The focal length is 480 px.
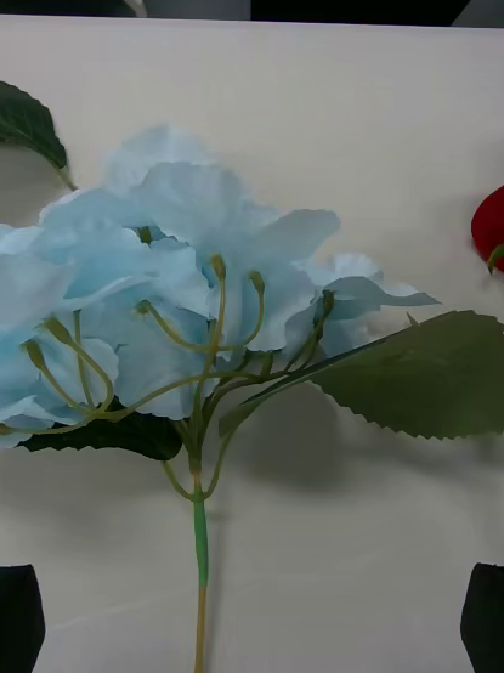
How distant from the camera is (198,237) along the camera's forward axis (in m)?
0.148

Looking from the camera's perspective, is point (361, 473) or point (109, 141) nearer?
point (361, 473)

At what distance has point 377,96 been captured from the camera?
0.263 meters

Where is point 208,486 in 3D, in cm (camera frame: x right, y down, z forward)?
(-1.8, 6.1, 19.1)

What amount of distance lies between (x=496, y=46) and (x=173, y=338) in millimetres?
278

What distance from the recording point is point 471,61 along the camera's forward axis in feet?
0.907

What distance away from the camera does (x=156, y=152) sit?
163 mm

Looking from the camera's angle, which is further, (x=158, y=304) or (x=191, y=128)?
(x=191, y=128)

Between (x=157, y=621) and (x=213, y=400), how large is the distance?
0.280 feet

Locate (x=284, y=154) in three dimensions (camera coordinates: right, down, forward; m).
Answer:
(0.017, -0.094, 0.247)

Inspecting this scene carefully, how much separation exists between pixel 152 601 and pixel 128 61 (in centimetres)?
26.6

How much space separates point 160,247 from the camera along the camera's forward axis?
0.147 meters

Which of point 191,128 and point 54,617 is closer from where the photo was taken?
point 54,617

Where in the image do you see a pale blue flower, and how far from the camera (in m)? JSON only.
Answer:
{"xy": [149, 283], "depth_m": 0.149}

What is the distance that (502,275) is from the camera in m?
0.231

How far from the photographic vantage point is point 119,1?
1237mm

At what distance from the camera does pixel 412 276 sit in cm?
22.8

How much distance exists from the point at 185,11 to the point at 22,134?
134.6cm
